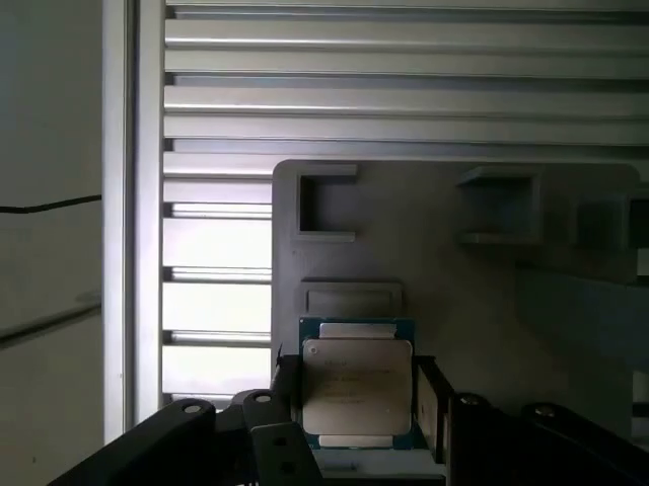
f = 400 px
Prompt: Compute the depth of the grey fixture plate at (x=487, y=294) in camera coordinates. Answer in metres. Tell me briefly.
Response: In camera coordinates, the grey fixture plate at (x=487, y=294) has a depth of 0.237 metres.

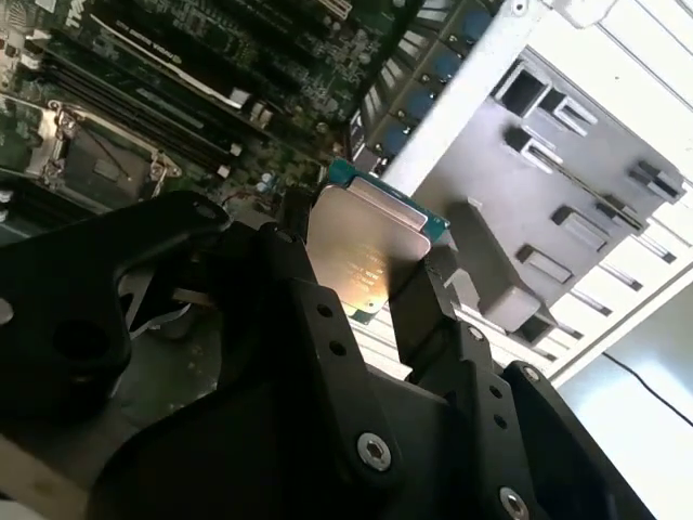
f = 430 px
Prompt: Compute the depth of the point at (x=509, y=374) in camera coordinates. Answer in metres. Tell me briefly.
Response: In camera coordinates, the point at (x=509, y=374) has a depth of 0.113 metres.

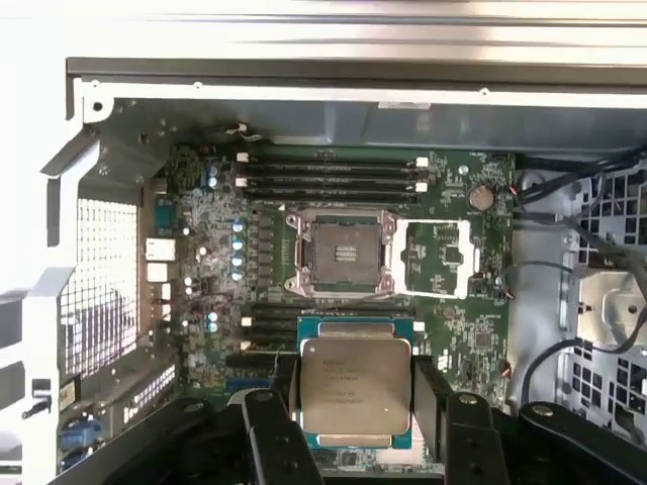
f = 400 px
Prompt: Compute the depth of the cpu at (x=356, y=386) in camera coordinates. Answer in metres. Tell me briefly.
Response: In camera coordinates, the cpu at (x=356, y=386) has a depth of 0.154 metres.

